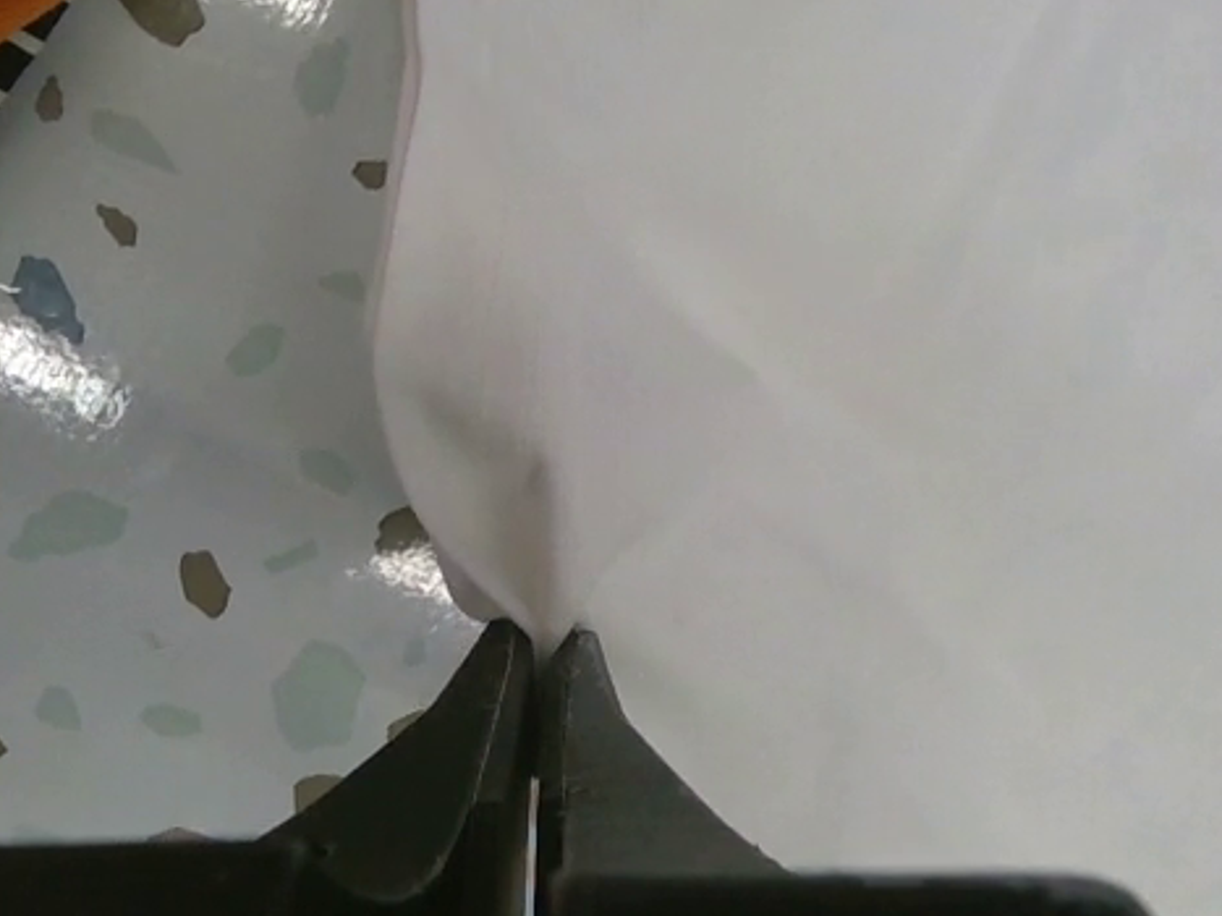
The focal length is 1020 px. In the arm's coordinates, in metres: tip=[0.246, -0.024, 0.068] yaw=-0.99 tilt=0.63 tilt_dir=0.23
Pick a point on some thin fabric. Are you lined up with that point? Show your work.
Thin fabric: pixel (901, 289)
Spot straight below the gripper: (504, 570)
Gap right in the image ~ 0.089 m
Gap up in the image ~ 0.047 m
Image right, in the arm's axes = (cos(yaw), sin(yaw)) = (cos(-0.99), sin(-0.99)) = (0.549, -0.836)
Image up, in the arm's axes = (-sin(yaw), cos(yaw)) = (0.836, 0.549)
Move = gap right * image right + gap up * image up = 0.089 * (0.549, -0.836) + 0.047 * (0.836, 0.549) = (0.088, -0.049) m
Goal = tip + move = (0.246, -0.024) + (0.088, -0.049) = (0.334, -0.073) m
Length of the move = sqrt(0.088**2 + (-0.049)**2) = 0.101 m
Lined up (within 0.02 m)? 0.101 >= 0.02, so no
